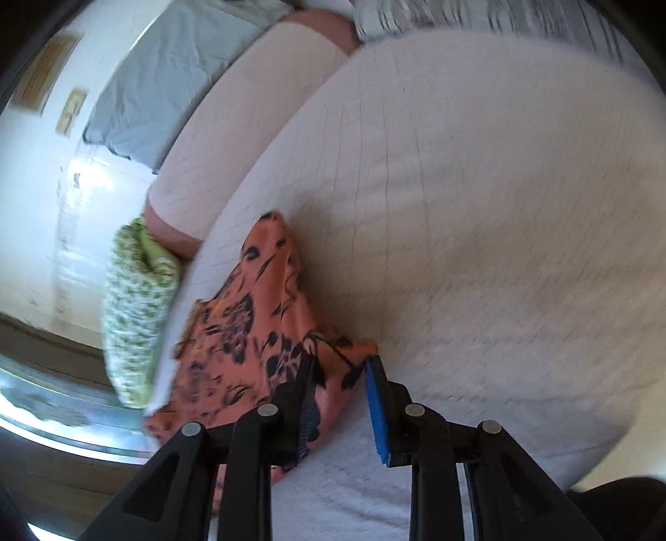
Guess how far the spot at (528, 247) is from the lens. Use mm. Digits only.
116
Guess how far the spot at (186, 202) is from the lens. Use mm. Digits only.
543
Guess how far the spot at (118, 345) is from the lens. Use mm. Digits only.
525
